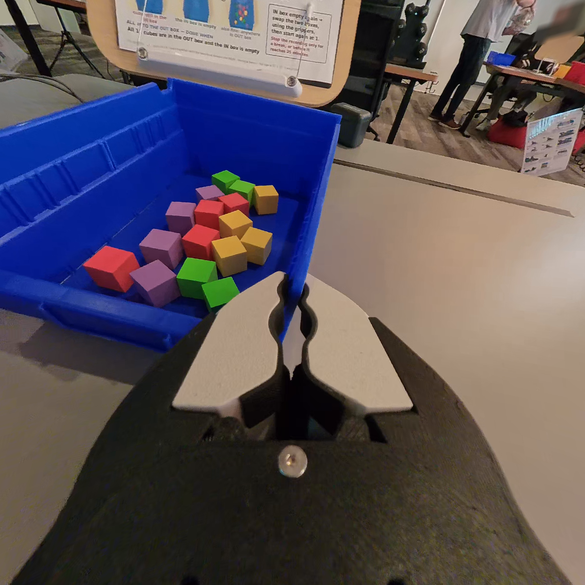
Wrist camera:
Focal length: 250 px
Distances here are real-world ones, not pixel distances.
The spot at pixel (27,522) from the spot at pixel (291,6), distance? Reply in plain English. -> Close to 53.4cm.
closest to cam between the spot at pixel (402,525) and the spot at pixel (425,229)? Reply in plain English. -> the spot at pixel (402,525)
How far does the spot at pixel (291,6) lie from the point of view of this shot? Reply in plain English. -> Estimated at 31.6cm.
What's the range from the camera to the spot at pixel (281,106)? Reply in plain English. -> 28.4cm.
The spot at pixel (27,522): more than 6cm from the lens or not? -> yes
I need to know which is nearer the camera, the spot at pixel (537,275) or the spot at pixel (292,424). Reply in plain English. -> The spot at pixel (292,424) is the nearer one.
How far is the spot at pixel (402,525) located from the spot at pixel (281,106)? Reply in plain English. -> Somewhere around 35.3cm.
